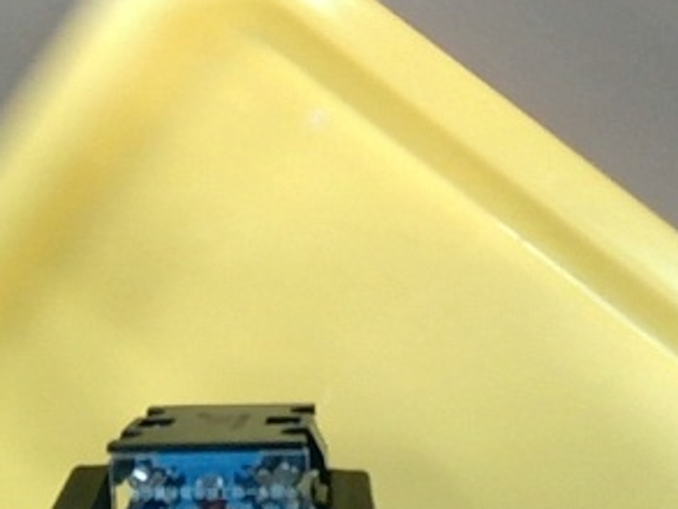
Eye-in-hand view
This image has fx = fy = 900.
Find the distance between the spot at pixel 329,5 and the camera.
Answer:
Somewhere near 21.4 centimeters.
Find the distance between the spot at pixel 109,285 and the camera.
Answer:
Somewhere near 25.1 centimeters.
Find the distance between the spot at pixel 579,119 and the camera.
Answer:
Somewhere near 24.6 centimeters.
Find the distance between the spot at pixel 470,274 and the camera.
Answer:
Somewhere near 25.2 centimeters.
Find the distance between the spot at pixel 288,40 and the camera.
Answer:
Somewhere near 23.1 centimeters.
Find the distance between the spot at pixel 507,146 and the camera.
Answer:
Somewhere near 22.1 centimeters.
